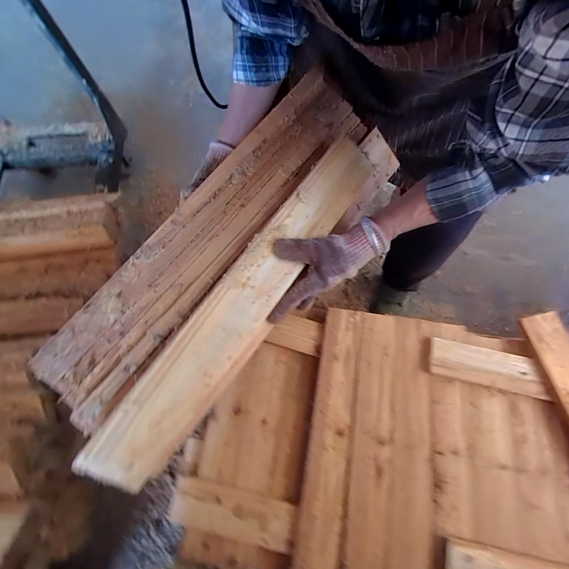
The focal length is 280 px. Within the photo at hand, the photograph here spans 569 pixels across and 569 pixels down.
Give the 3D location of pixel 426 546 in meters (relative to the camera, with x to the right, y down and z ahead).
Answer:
(0.239, 0.442, 0.466)

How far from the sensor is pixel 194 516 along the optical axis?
514 millimetres

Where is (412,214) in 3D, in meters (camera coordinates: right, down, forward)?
(0.154, -0.084, 0.331)

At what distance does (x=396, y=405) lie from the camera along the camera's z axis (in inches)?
21.13

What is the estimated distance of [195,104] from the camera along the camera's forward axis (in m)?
1.30

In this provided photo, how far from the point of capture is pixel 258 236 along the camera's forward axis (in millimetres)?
342

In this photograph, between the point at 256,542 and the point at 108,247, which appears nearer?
the point at 256,542

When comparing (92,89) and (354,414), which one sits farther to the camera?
(92,89)

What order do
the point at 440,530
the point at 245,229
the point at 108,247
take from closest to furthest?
the point at 245,229
the point at 440,530
the point at 108,247

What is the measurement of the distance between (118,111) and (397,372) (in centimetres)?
131.9

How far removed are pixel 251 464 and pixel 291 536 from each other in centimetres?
13.2

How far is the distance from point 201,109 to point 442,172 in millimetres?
1350

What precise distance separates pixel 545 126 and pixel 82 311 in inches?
19.77

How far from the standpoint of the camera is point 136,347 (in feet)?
1.08

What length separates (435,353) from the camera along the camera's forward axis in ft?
1.81

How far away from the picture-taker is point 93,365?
338 millimetres

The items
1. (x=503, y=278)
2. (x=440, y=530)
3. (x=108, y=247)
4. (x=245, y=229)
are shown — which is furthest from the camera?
(x=503, y=278)

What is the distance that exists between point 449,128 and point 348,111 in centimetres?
15.4

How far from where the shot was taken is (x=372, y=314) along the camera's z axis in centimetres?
60.4

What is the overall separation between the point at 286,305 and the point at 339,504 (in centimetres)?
40.1

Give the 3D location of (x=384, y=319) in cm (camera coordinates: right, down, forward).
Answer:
(21.7, 7.6, 59.9)

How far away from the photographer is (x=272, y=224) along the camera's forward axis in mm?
344

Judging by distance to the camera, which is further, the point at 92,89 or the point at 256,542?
the point at 92,89
